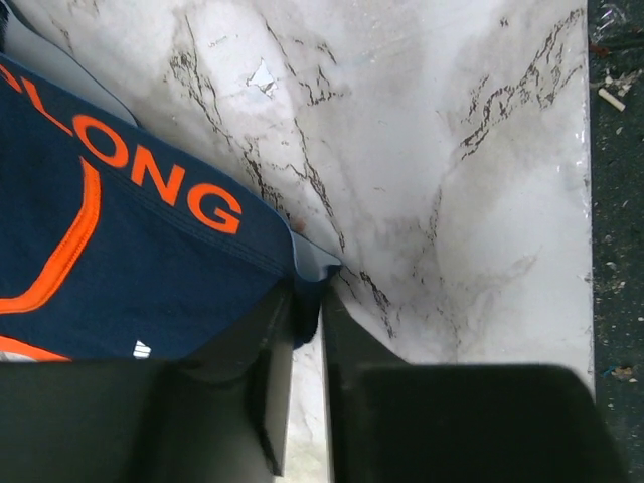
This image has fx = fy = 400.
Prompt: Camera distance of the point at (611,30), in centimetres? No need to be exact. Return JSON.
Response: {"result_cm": 10}

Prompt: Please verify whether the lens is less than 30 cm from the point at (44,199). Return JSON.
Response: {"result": true}

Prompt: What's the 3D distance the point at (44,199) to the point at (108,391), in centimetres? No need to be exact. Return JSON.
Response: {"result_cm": 17}

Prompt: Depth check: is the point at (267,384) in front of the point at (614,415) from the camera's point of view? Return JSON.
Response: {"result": true}

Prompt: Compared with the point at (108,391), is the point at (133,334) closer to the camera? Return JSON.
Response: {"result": false}

